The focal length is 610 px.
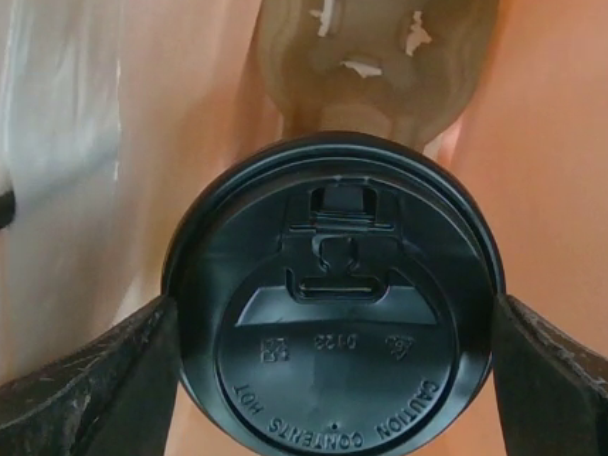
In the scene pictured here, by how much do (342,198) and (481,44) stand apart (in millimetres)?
116

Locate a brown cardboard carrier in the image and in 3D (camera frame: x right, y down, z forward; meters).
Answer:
[379,14], at (0.028, -0.078, 0.221)

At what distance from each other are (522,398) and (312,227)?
5.8 centimetres

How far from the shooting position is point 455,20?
21.9 cm

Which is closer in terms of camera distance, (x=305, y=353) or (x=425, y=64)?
(x=305, y=353)

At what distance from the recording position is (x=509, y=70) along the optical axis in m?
0.215

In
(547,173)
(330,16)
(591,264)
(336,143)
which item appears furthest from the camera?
(330,16)

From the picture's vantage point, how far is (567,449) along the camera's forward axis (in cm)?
9.3

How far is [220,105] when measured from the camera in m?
0.230

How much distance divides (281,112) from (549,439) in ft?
0.531

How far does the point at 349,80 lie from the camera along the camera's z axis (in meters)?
0.227

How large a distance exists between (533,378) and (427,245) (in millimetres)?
41

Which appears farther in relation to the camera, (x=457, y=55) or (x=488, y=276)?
(x=457, y=55)

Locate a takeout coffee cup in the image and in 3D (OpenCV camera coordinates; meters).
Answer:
(332,292), at (0.007, 0.015, 0.144)

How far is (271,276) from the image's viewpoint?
5.66 inches

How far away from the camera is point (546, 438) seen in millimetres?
103

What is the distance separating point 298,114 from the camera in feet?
0.756

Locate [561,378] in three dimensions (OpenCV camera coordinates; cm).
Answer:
(4.2, 2.4, 9.6)

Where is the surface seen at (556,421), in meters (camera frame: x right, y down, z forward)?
(0.042, 0.032, 0.098)
